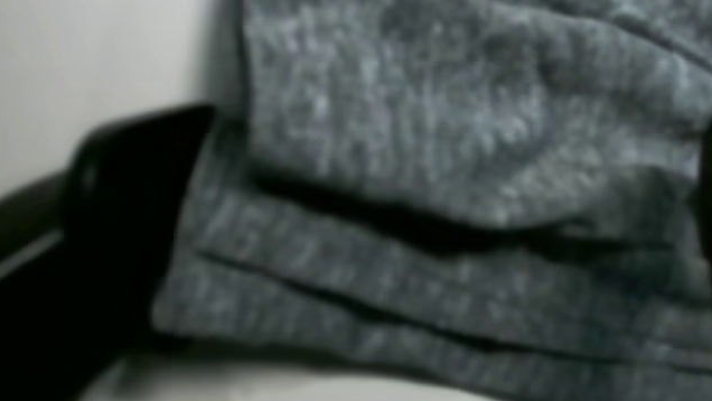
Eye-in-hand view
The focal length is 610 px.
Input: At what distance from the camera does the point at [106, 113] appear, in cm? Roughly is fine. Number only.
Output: 12
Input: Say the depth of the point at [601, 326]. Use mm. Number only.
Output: 118
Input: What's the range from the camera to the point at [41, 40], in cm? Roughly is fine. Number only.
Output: 12
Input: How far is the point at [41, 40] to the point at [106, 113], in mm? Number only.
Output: 16
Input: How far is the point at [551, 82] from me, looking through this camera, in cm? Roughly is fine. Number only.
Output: 11
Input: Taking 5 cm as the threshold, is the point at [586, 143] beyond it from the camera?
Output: yes
